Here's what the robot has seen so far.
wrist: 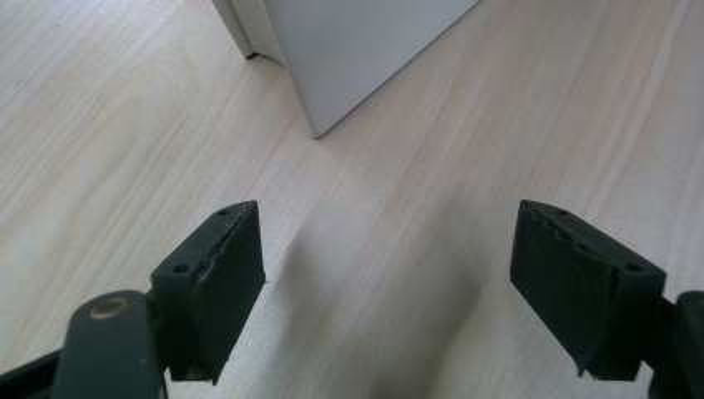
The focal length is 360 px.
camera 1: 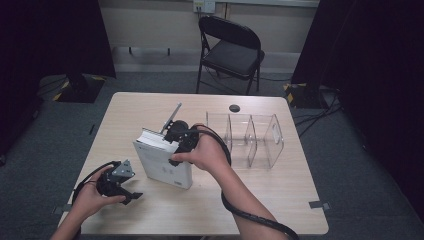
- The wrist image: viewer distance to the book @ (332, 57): 111 millimeters.
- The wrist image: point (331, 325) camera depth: 118 millimeters.
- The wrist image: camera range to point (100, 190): 134 millimeters.
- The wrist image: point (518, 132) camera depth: 132 millimeters.
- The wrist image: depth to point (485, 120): 134 millimeters.
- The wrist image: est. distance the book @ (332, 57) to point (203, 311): 82 millimeters.
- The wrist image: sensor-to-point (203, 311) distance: 66 millimeters.
